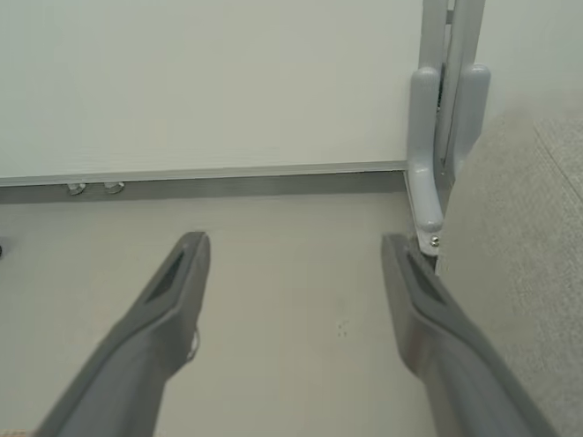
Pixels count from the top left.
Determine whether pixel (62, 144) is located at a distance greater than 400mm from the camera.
yes

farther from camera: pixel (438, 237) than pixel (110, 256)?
no

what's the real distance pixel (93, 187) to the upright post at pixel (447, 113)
approximately 713mm

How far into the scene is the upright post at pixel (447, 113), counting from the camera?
approximately 656mm

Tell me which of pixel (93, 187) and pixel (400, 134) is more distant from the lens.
pixel (93, 187)

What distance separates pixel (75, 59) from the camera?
approximately 655mm

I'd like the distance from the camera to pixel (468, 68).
approximately 611mm

